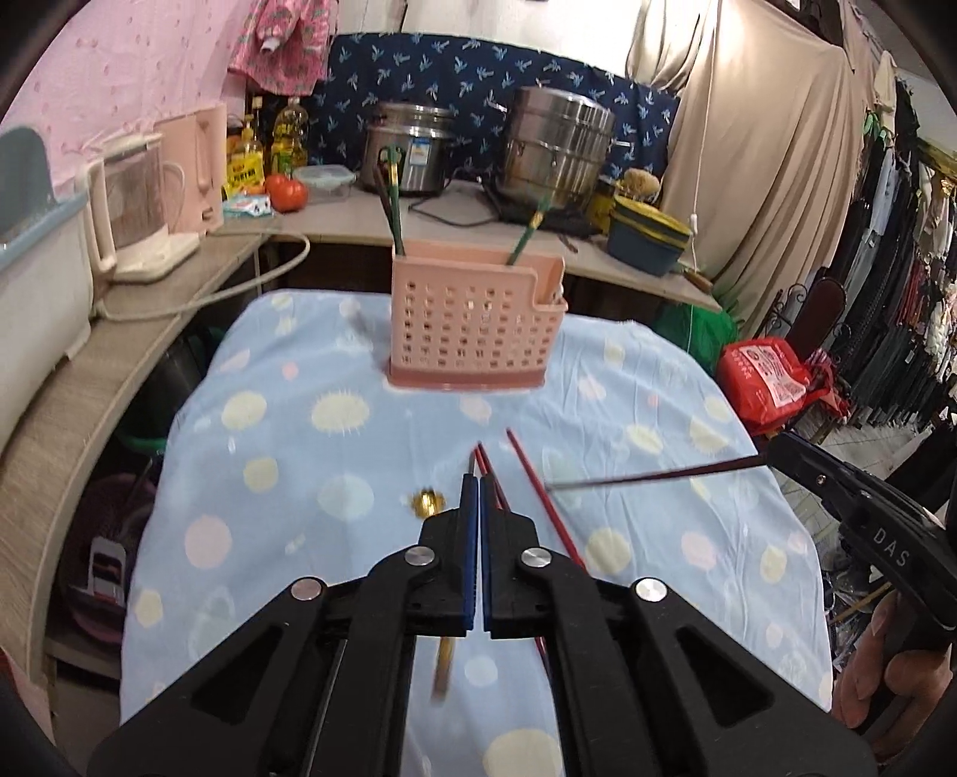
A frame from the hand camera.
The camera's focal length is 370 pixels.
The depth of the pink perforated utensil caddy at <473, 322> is 36.6 cm.
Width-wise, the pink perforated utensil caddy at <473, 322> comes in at 18.1 cm.
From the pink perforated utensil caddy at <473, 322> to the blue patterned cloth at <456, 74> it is 102.4 cm.
